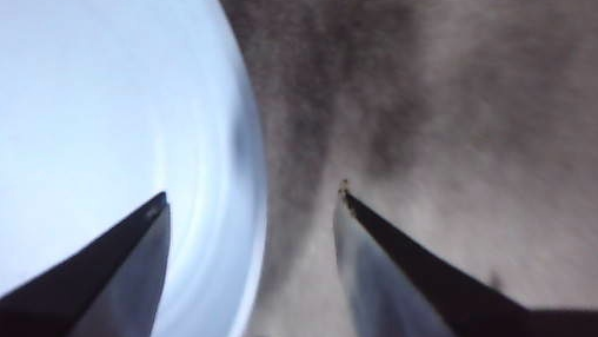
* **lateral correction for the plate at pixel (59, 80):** left
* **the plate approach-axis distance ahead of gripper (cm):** 6
